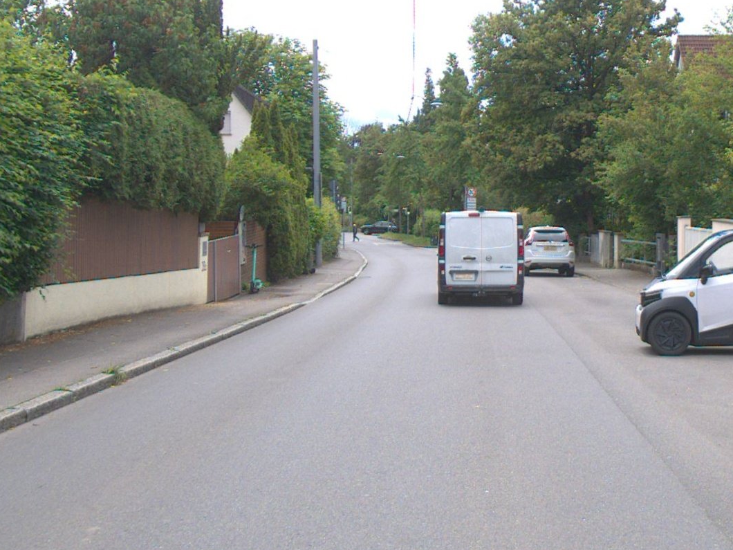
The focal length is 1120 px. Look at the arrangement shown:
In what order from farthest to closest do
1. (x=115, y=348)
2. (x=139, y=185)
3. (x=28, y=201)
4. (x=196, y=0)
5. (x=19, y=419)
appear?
(x=196, y=0)
(x=139, y=185)
(x=115, y=348)
(x=28, y=201)
(x=19, y=419)

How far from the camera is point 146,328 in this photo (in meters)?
17.7

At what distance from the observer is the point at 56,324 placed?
15712 mm

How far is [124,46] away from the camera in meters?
20.3

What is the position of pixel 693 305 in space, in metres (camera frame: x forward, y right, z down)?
(13.85, 4.14, 0.38)

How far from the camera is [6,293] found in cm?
1368

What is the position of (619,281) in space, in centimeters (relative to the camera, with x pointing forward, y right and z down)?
(3251, 749, 21)

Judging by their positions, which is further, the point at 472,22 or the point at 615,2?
the point at 472,22

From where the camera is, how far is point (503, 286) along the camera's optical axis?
22.7 meters

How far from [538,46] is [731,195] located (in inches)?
703

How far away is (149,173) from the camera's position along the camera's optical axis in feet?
57.0

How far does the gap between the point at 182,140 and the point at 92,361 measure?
240 inches

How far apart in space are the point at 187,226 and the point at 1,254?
10016mm

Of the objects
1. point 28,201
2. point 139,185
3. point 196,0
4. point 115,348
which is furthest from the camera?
point 196,0

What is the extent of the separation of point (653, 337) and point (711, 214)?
777 inches

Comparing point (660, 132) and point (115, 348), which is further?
point (660, 132)

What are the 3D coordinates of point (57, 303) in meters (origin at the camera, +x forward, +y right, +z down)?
(15.69, -4.15, 0.36)

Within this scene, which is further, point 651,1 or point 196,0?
point 651,1

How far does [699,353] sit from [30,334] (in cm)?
855

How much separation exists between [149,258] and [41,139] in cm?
689

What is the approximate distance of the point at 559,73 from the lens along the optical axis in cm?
4913

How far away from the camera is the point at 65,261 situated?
633 inches

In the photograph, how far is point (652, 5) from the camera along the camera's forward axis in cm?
4838
